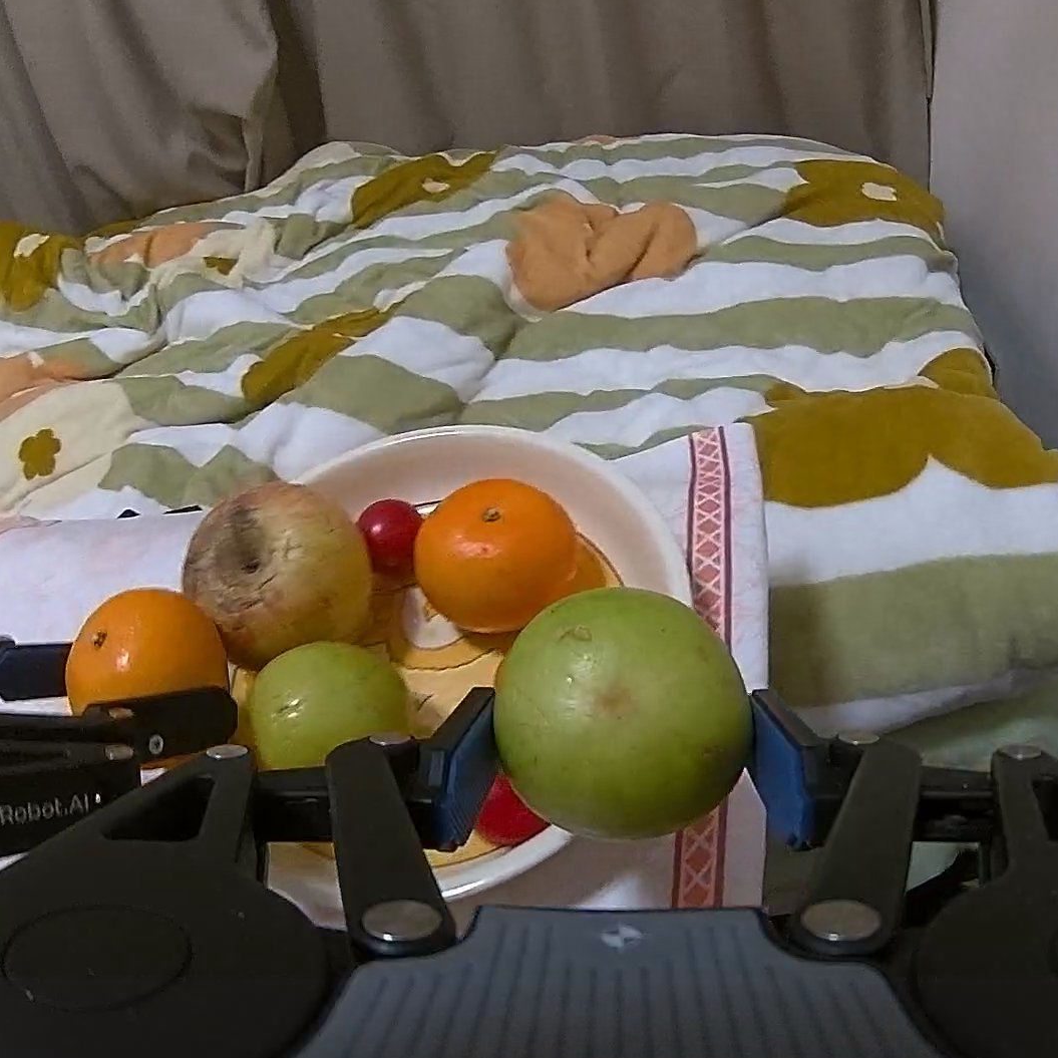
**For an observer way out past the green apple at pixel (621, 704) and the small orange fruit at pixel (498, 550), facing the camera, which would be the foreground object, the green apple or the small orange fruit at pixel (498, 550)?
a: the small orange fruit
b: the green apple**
a

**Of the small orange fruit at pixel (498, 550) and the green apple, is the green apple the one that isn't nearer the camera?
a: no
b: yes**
a

